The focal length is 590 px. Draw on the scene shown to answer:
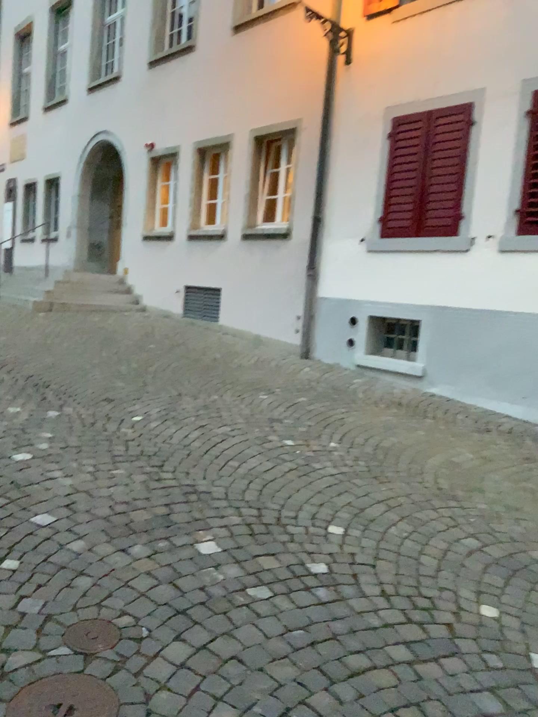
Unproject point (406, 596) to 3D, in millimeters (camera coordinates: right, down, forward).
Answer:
(575, 1023, 2471)

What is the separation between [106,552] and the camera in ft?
8.19

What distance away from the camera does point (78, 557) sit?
243 centimetres

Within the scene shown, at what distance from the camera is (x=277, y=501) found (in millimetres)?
3291

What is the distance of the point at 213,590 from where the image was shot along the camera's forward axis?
2.32 m

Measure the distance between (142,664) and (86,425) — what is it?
7.94 feet

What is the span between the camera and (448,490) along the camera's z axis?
3723mm

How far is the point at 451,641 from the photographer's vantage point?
2207mm

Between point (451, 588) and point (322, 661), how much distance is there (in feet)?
2.77

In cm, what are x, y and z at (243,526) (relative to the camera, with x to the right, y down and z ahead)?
(-12, 87, 292)

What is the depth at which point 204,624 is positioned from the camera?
2.11 m

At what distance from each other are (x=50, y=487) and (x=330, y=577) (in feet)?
4.87

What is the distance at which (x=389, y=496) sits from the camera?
3543 mm

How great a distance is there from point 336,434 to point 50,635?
2981mm

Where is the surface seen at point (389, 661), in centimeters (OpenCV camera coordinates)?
(42, 107, 205)

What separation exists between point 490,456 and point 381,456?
880 mm

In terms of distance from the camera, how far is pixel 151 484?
10.7 ft
